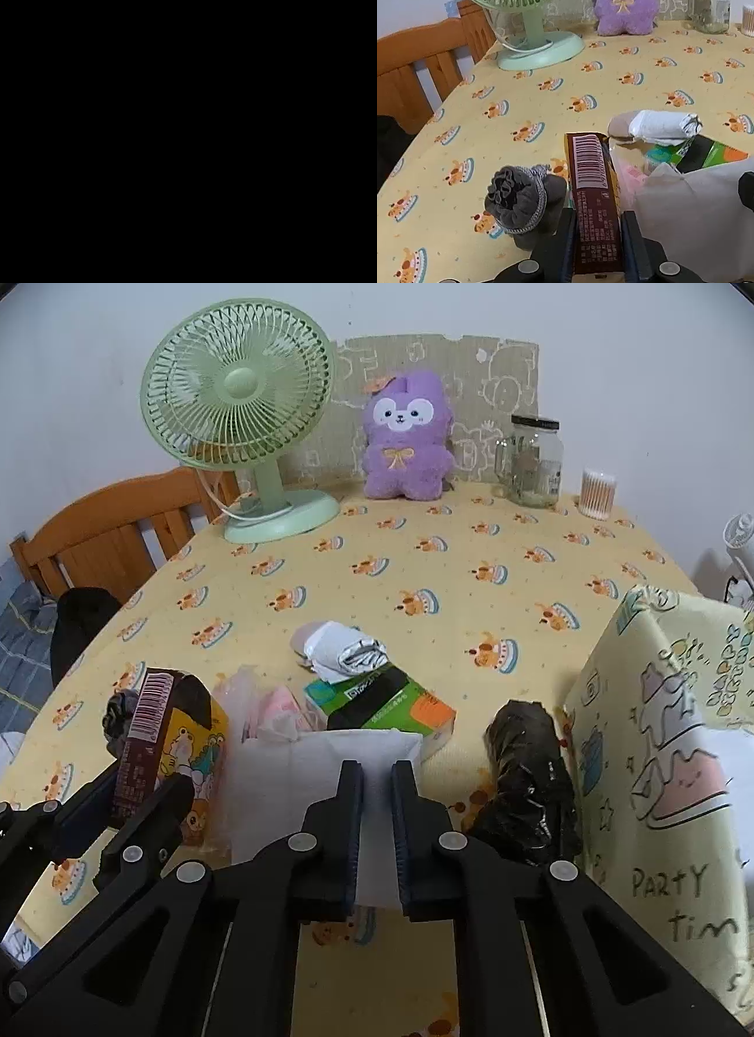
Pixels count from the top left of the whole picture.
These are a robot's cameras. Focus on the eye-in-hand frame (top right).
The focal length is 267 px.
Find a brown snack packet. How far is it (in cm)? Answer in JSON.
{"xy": [595, 204], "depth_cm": 11.3}
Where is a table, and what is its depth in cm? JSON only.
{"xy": [636, 71], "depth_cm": 38.3}
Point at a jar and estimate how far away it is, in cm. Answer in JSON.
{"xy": [711, 1], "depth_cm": 46.4}
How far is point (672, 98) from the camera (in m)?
0.31
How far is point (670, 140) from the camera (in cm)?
20.4
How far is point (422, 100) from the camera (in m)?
0.72
